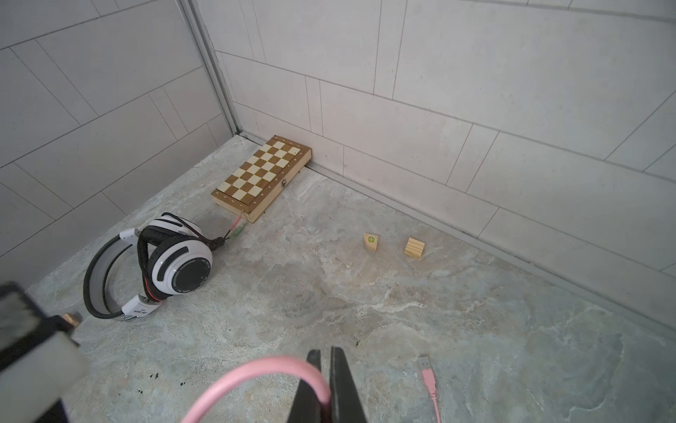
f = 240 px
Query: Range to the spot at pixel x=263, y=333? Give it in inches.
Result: 15.7 inches, roughly.
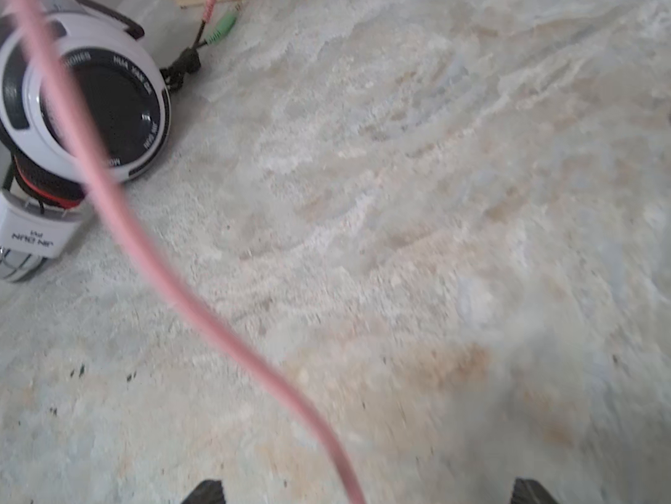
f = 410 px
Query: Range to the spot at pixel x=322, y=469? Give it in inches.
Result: 6.2 inches, roughly.
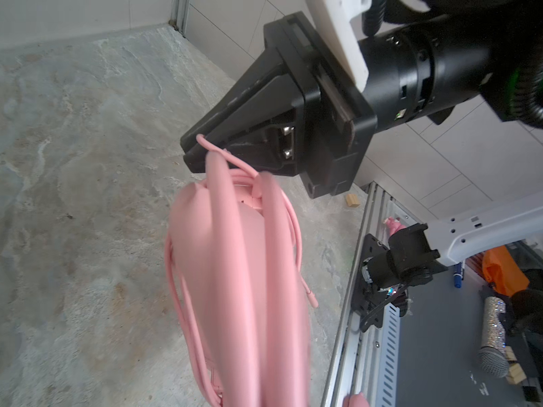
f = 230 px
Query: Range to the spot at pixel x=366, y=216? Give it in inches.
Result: 23.8 inches, roughly.
